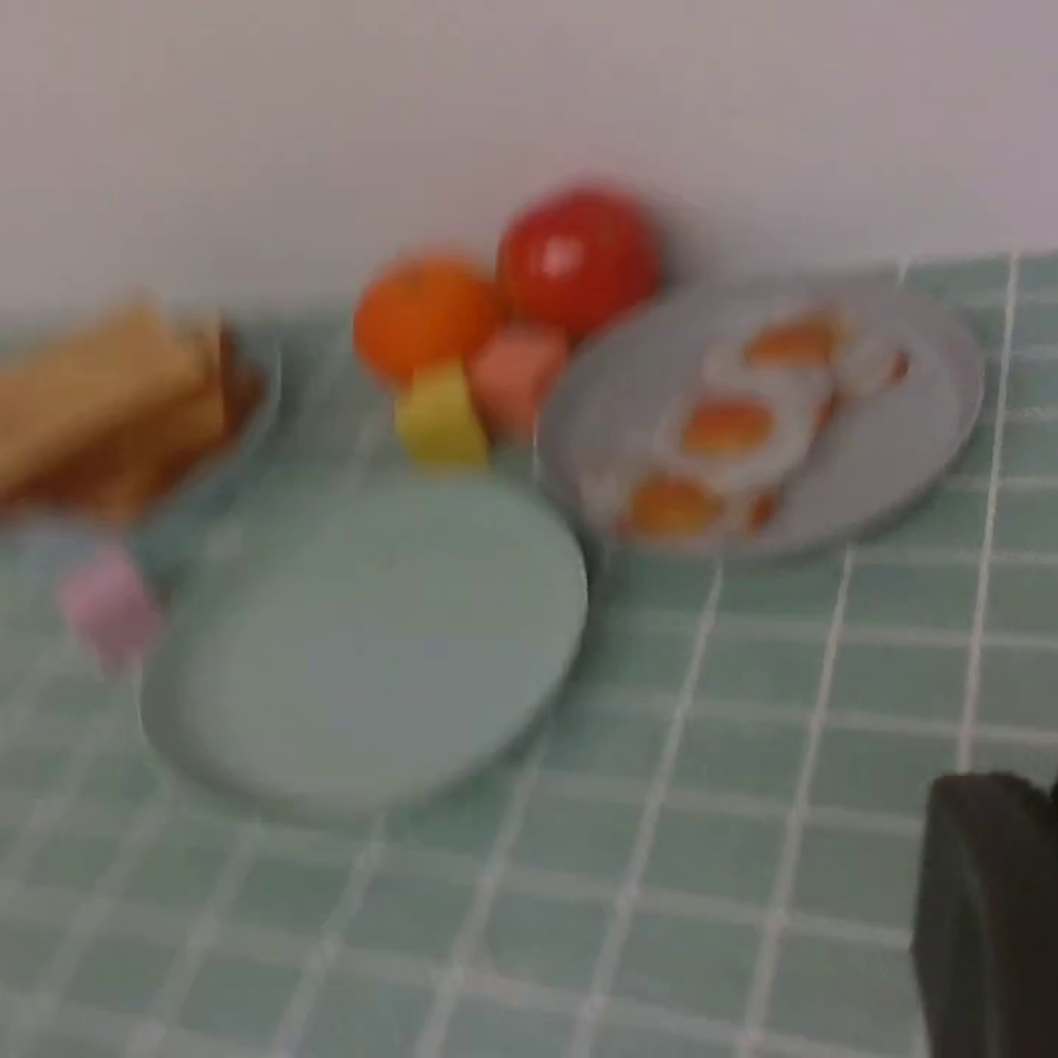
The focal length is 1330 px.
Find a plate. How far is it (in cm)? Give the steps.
Pixel: (363, 656)
Edge pixels: (140, 710), (586, 588)
Apparent size = sqrt((586 - 140)**2 + (710 - 588)**2) = 462 px
Actual size ~ 18.6 cm
Distance from the camera = focal length * actual size / apparent size = 1330 * 18.6 / 462 = 53.5 cm
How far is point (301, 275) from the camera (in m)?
0.749
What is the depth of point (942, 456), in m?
0.510
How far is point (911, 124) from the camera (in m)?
0.575
